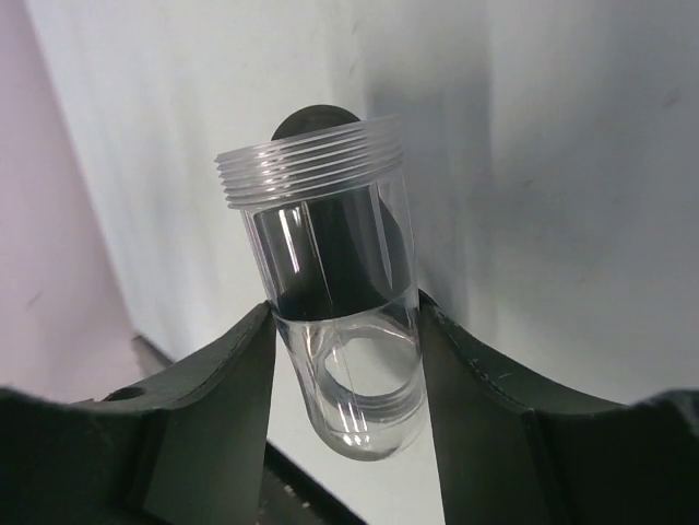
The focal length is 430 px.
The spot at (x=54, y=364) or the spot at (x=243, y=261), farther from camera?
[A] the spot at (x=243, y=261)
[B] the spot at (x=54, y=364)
[B] the spot at (x=54, y=364)

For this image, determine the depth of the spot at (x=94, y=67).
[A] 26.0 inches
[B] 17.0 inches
[B] 17.0 inches

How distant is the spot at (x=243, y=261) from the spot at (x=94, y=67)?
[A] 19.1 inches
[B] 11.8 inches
[B] 11.8 inches

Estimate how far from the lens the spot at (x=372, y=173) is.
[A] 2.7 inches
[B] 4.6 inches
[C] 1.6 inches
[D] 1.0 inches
[B] 4.6 inches

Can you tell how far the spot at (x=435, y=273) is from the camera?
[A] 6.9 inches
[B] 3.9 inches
[A] 6.9 inches

